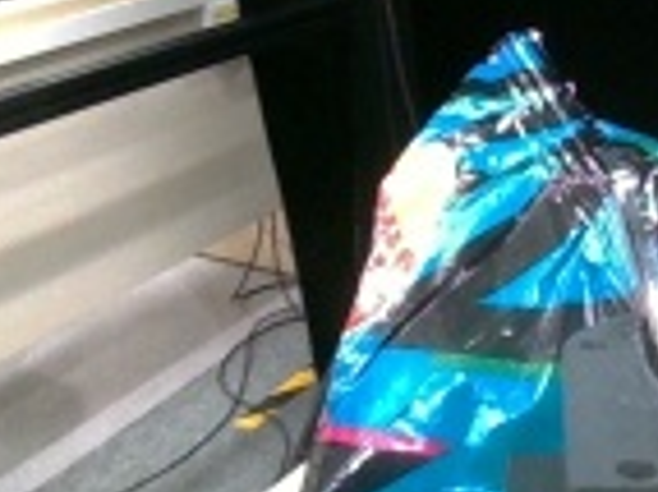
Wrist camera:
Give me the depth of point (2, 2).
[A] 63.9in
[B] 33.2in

[A] 63.9in

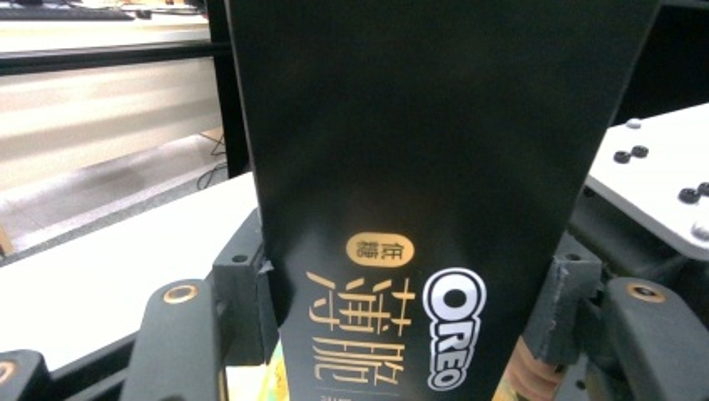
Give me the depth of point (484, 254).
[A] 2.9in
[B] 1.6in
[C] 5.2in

[A] 2.9in

